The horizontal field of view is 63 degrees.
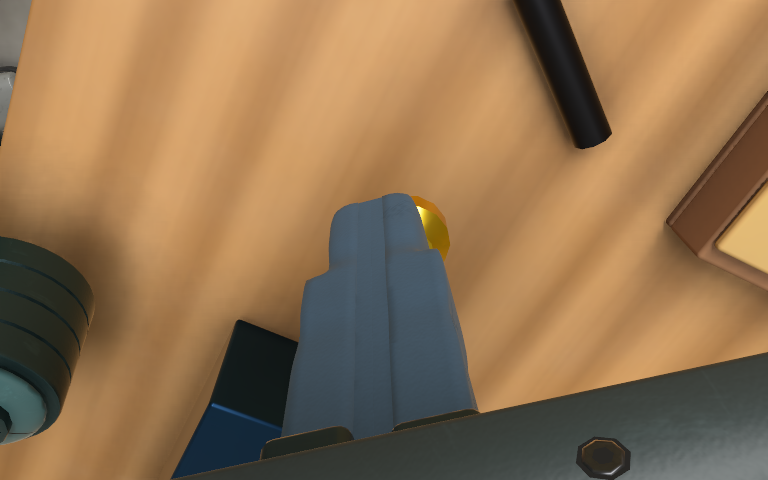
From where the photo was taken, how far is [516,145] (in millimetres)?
264

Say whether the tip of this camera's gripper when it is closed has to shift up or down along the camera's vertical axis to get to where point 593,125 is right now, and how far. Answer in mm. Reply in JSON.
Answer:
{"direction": "up", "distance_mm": 43}

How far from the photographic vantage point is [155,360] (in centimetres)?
31.7

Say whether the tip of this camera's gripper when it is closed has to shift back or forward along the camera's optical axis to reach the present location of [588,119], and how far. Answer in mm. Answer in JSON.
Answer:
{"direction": "forward", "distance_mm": 90}

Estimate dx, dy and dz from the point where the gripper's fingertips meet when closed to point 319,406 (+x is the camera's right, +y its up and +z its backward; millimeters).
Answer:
(-9, -26, 62)

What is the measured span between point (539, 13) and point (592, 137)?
5.4 cm

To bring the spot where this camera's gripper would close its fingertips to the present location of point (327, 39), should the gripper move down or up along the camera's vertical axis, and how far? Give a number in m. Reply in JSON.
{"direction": "up", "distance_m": 0.077}

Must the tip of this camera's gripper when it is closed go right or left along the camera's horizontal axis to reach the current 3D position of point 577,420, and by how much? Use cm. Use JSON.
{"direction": "right", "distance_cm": 2.0}

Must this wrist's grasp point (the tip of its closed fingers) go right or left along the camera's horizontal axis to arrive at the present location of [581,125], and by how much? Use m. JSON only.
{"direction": "right", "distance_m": 0.078}

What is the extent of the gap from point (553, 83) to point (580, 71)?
0.42 inches

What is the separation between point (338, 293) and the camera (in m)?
0.12

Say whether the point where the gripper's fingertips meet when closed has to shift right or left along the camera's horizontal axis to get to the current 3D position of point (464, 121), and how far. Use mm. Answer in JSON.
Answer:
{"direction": "right", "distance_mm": 34}

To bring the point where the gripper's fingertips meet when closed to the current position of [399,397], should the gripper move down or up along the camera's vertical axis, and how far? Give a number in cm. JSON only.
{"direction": "down", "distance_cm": 2.4}

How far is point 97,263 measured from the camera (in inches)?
11.39

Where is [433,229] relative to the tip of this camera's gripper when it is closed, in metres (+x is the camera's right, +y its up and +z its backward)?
(0.016, 0.002, -0.045)

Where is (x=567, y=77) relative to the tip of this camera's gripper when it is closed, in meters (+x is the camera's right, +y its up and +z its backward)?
(0.070, 0.060, -0.082)

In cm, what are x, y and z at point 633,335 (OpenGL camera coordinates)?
(12.6, -4.8, -31.3)

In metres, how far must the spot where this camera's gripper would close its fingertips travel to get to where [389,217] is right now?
0.02

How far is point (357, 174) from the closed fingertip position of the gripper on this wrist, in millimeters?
121
